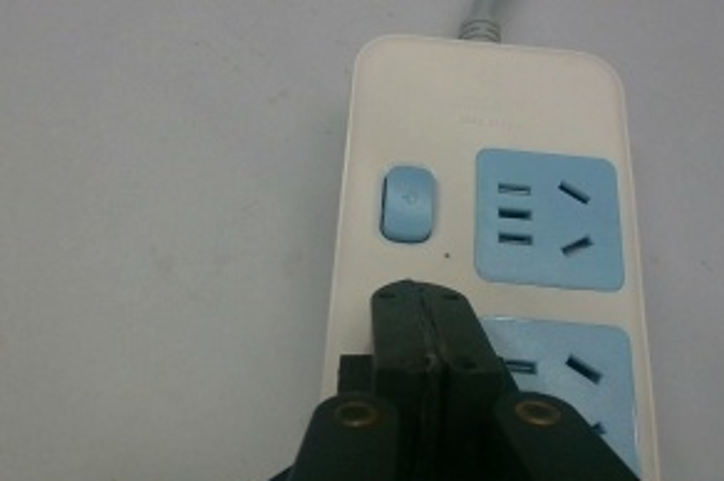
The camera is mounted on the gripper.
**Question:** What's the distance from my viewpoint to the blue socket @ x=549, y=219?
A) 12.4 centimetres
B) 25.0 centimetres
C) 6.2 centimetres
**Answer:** A) 12.4 centimetres

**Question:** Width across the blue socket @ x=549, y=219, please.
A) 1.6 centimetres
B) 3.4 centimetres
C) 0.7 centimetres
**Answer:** B) 3.4 centimetres

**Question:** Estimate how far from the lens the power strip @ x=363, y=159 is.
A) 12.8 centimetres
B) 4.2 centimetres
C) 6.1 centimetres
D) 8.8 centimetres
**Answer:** A) 12.8 centimetres

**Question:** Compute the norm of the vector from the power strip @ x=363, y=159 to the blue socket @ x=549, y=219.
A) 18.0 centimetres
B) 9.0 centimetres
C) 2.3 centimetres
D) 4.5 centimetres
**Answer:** D) 4.5 centimetres

